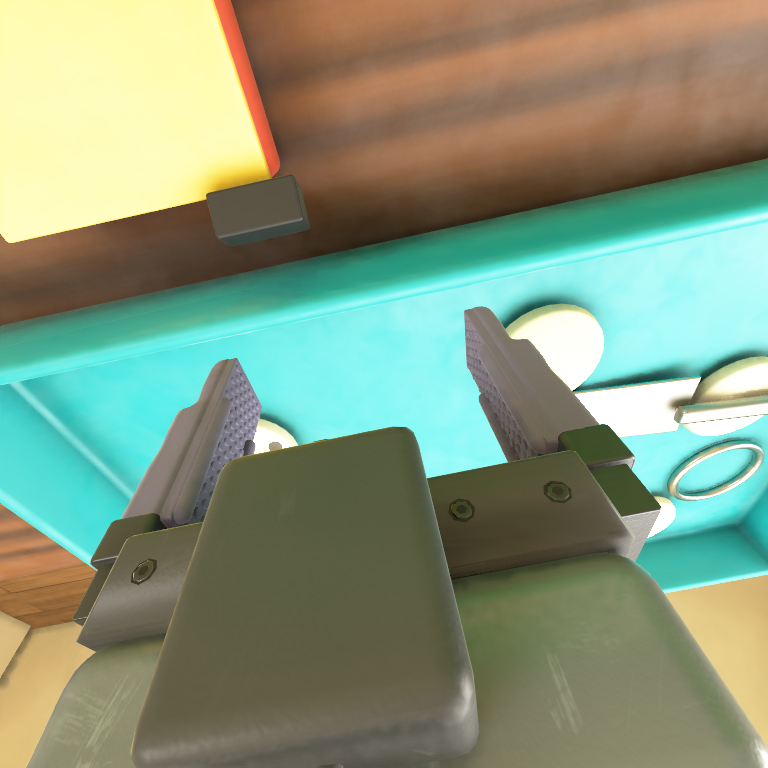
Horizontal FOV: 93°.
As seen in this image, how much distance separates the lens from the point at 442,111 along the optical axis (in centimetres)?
24.1

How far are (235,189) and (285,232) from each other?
0.032 meters

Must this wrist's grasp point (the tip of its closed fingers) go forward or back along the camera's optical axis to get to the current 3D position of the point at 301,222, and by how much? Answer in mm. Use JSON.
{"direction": "forward", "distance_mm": 45}

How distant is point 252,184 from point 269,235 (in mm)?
27

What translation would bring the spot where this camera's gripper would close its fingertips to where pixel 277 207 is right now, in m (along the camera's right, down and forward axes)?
(-0.046, -0.086, 0.041)

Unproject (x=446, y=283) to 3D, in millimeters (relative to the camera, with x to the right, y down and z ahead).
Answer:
(38, -61, 219)

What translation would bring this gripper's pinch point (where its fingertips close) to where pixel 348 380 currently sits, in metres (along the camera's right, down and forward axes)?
(-0.022, 0.007, 0.193)

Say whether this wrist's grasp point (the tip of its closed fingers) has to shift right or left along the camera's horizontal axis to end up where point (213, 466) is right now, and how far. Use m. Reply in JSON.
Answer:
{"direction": "left", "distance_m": 0.042}

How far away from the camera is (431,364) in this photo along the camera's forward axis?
34.9 cm

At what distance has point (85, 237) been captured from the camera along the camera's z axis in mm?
266

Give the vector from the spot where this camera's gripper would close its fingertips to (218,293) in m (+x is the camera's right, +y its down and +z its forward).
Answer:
(-0.106, -0.054, 0.101)

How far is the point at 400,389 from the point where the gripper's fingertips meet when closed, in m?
0.208

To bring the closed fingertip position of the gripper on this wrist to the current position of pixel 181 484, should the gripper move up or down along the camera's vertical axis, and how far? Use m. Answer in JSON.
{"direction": "down", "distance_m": 0.037}

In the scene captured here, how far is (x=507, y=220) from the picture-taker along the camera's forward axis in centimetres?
26.9

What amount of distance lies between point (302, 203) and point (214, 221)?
0.161ft

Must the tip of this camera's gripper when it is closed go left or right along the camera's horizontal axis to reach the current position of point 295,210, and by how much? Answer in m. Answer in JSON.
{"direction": "left", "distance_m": 0.037}

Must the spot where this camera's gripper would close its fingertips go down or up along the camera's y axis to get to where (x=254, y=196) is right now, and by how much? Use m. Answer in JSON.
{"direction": "up", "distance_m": 0.092}

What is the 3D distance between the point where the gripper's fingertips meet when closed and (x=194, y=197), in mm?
145

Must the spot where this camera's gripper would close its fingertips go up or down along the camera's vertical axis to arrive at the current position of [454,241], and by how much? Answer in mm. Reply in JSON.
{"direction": "up", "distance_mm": 90}

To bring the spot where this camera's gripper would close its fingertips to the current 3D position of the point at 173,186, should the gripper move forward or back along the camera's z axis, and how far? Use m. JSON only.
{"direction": "forward", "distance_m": 0.046}
